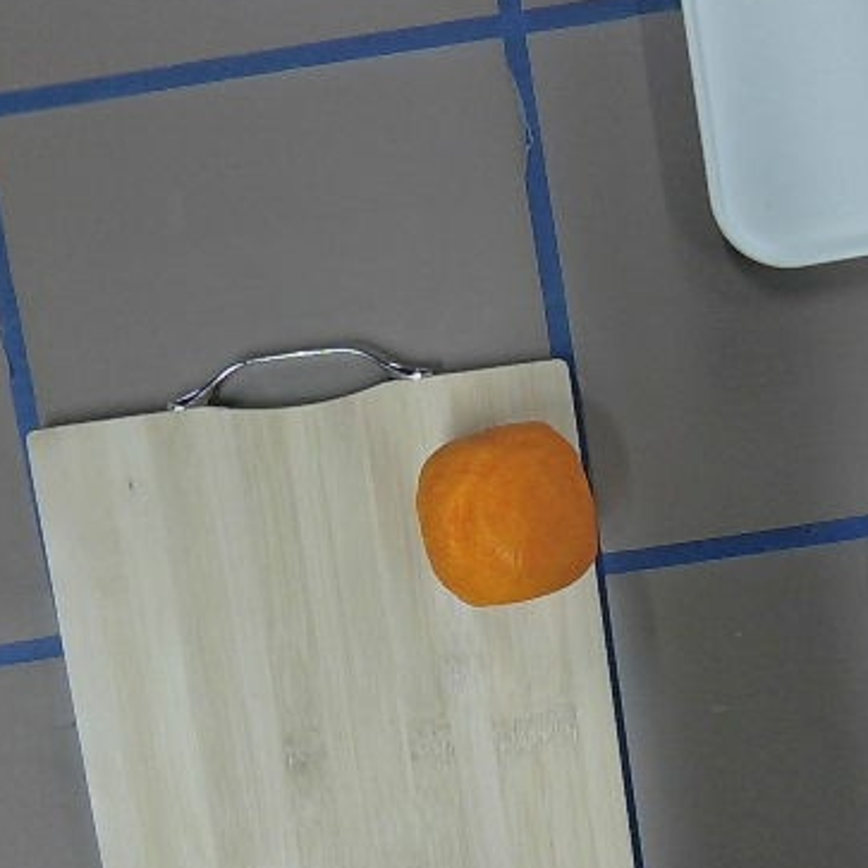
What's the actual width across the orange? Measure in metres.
0.07 m

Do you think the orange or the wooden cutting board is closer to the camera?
the orange

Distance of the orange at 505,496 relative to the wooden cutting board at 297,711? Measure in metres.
0.16 m

